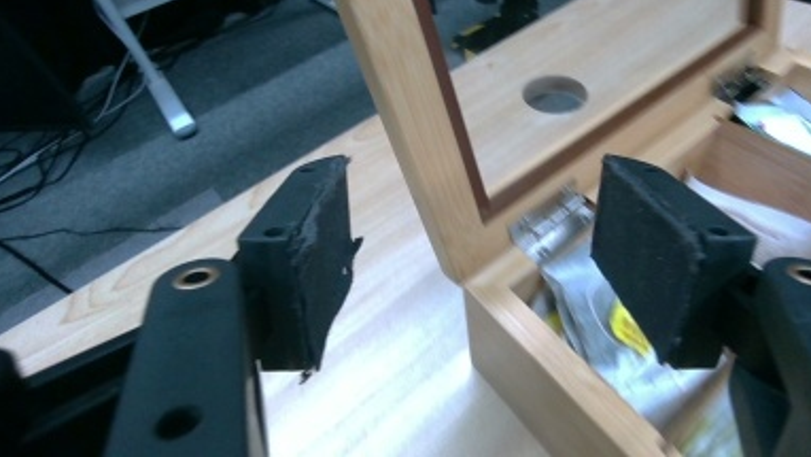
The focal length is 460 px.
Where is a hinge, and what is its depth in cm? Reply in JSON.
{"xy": [555, 226], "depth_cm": 18.7}
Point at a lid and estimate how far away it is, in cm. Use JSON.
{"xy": [631, 49], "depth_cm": 39.3}
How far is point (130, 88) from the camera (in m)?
1.64
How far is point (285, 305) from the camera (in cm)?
7.8
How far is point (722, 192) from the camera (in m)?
0.23
